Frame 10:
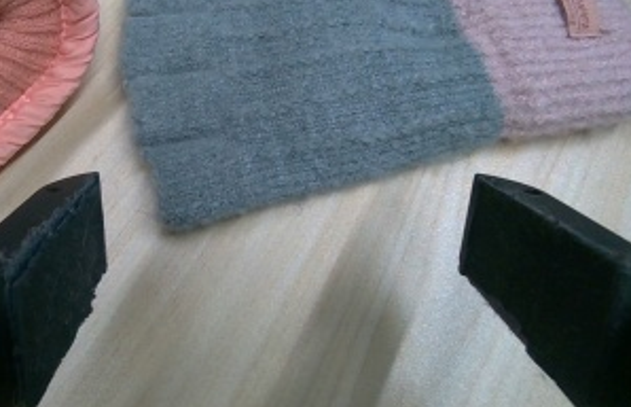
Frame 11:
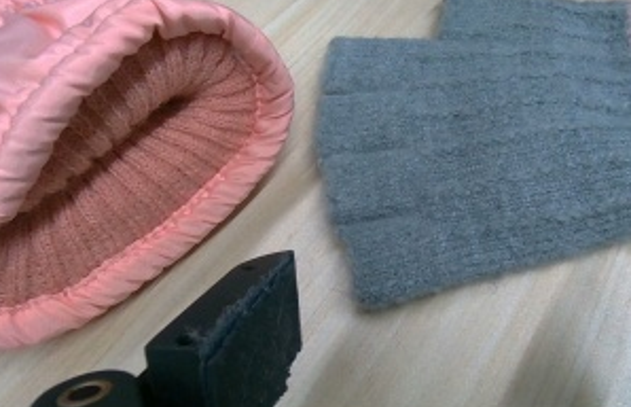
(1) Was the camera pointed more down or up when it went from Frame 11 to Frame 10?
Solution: down
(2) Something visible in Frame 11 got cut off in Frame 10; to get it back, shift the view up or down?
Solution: up
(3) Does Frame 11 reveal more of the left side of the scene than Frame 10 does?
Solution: yes
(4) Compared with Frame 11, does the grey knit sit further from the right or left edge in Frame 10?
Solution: right
